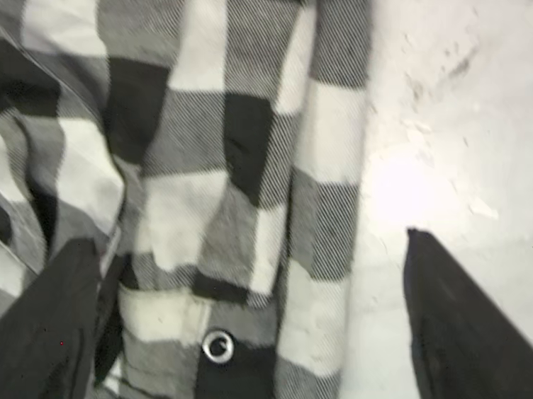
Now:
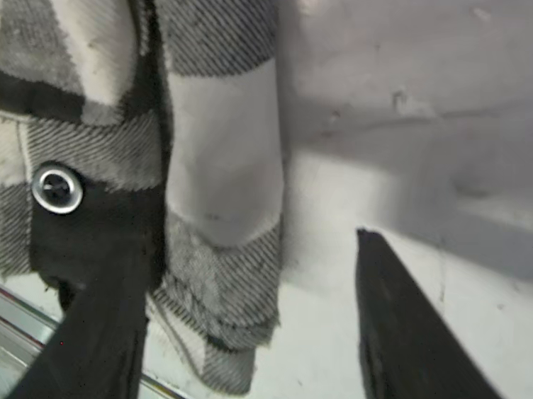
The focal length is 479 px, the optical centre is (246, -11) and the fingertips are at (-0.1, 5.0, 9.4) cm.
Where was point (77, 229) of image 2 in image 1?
[226, 374]
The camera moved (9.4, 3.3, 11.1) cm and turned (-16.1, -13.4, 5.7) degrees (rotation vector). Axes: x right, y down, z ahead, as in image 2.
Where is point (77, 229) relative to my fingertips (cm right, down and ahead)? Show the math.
Same point in image 1: (226, 374)
Lens distortion: small
Corrected for the turn = (226, 374) rotated by (16.1, 13.4, -5.7) degrees = (361, 190)
Shift in x = 361 − 77 = 284 px
Pixels from centre = 361 − 246 = 115 px
Depth = (focal length × move right − pixels from centre × move ahead) / shift = (479 × 9.4 − 115 × 11.1) / 284 = (4502.6 − 1276.5) / 284 = 3226.1 / 284 = 11.4 cm
Right of the camera ≈ -4.0 cm
Down from the camera ≈ 5.3 cm
From the fingertips = (right, down, depth) − fingertips = (-4.0, 5.3, 11.4) − (-0.1, 5.0, 9.4) = (-3.9, 0.3, 2.0) cm
Is that point where the fingertips would close? no
